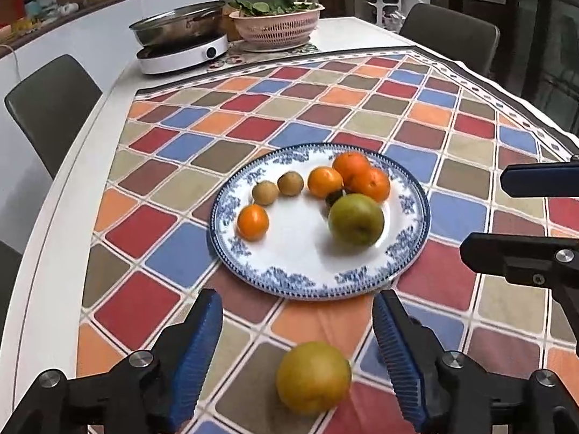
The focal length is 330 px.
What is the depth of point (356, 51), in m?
0.76
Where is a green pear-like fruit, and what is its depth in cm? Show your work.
Pixel: (356, 219)
Edge pixels: (330, 210), (383, 228)
Apparent span = √((383 - 330)² + (228 - 210)²) = 56 px
True span ≈ 4.8 cm
Depth = focal length × true span / apparent span = 330 × 4.8 / 56 = 28.3 cm
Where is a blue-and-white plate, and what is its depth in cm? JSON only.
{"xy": [299, 260], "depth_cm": 29.1}
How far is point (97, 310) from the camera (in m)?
0.27
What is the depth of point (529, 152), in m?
0.40
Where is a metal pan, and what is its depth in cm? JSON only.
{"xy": [188, 23], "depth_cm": 65.7}
